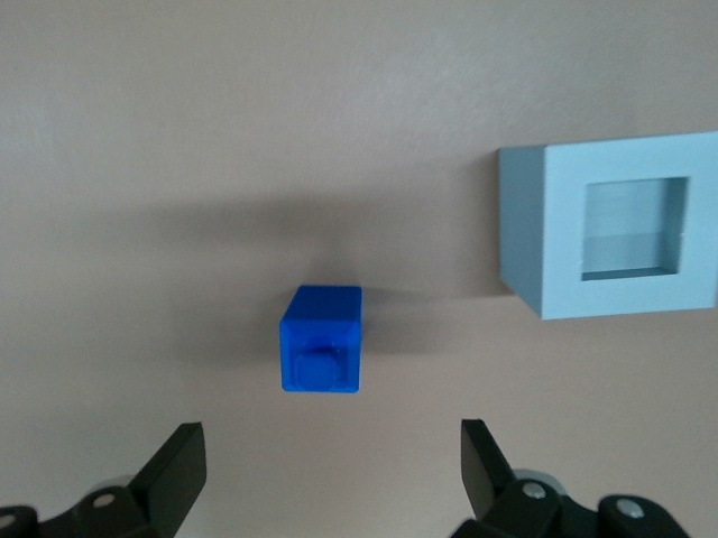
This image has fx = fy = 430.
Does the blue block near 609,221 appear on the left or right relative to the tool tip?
right
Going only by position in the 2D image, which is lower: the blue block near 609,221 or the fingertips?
the fingertips
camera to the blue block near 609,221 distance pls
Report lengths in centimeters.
approximately 22.5 cm
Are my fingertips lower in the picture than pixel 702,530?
no
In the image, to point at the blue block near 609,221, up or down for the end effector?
up
